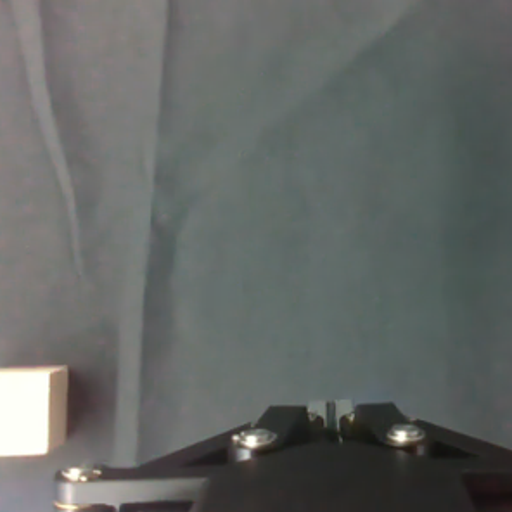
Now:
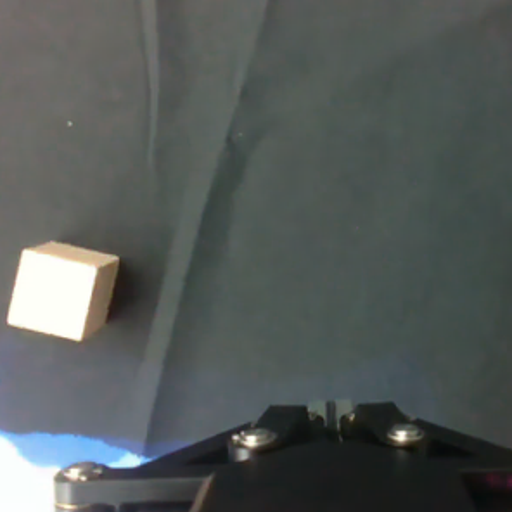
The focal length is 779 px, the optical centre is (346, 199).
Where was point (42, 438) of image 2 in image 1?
out of view
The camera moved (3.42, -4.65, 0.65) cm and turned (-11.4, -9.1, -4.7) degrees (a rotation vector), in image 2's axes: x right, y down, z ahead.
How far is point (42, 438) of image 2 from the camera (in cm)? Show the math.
In image 1: out of view, so can't triangulate
Depth by eye: about 34.4 cm
